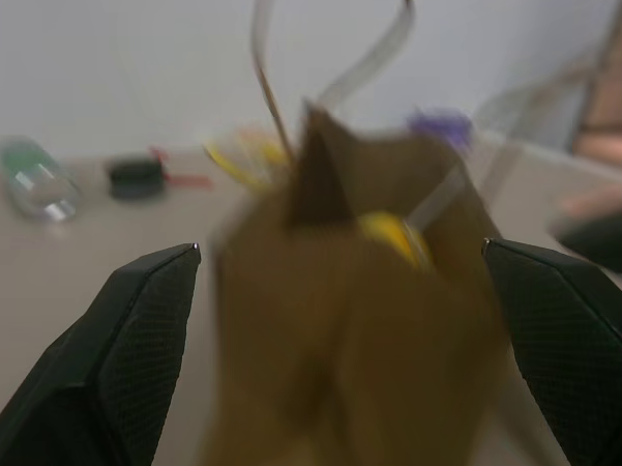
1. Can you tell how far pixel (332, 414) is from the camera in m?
About 0.170m
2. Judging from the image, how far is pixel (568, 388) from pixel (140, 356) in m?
About 0.074m
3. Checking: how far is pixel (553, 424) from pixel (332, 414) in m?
About 0.110m
